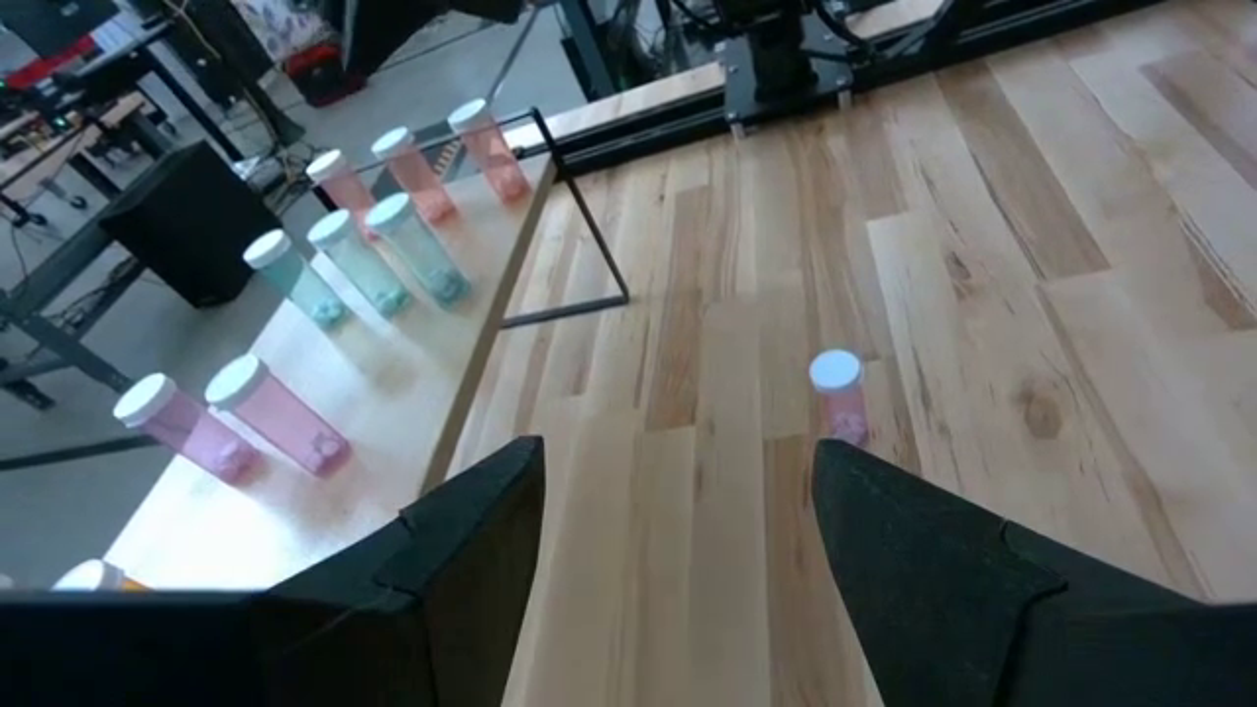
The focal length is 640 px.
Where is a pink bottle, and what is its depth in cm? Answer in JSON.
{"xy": [246, 391], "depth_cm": 27.6}
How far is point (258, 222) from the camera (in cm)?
324.9
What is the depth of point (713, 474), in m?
0.404
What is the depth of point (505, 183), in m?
0.425
